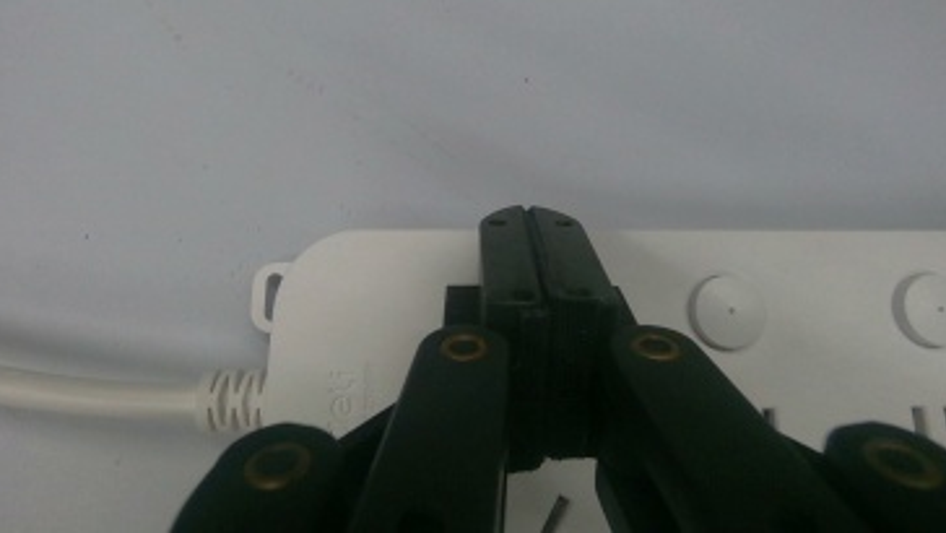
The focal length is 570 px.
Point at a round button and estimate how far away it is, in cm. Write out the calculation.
Position in the image: (728, 318)
Endpoints: (690, 313), (765, 313)
Size in the image = 765 - 690 = 75 px
Physical size: about 1.5 cm
Depth = focal length * physical size / size in the image = 570 * 1.5 / 75 = 11.4 cm
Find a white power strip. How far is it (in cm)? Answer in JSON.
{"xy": [866, 315], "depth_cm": 11.4}
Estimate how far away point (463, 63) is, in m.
0.159
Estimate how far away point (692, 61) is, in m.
0.162
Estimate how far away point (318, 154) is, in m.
0.150
